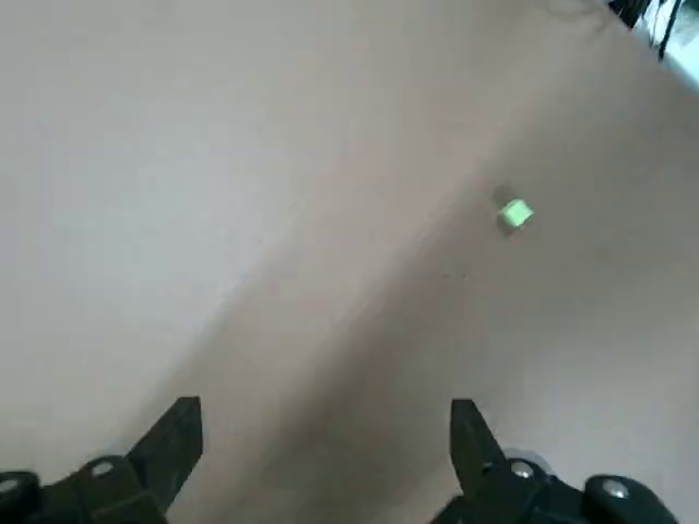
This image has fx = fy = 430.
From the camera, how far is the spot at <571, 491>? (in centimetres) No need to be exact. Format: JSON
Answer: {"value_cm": 10}
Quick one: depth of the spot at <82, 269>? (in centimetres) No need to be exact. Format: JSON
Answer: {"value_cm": 49}
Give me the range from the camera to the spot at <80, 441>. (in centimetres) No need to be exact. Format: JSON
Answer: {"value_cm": 53}
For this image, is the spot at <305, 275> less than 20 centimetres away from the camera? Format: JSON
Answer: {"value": false}
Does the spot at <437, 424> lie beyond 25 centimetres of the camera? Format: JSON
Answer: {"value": true}
